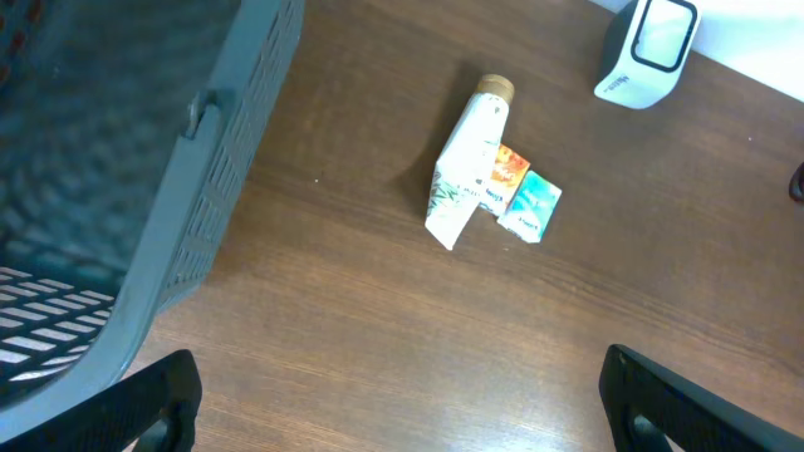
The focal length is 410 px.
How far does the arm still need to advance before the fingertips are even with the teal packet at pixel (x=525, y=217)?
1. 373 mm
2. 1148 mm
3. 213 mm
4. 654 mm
1
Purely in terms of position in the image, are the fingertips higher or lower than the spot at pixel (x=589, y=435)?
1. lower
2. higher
2
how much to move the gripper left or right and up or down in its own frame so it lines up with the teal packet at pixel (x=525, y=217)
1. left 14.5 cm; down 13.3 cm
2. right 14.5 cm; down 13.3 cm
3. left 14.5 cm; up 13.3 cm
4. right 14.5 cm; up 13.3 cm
2
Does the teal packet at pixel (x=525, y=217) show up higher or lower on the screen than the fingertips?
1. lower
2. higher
2
